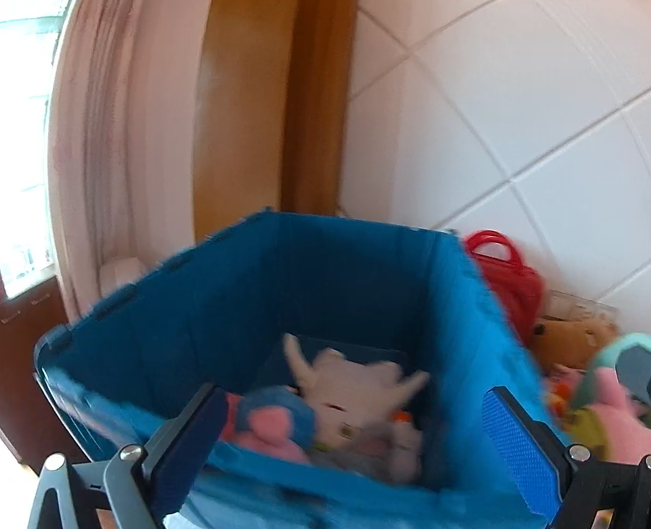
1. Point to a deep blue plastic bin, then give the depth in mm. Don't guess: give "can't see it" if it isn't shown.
(353, 279), 681 millimetres
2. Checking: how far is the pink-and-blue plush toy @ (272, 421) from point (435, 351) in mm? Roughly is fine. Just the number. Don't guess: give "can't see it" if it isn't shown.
303
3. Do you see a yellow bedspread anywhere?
No.
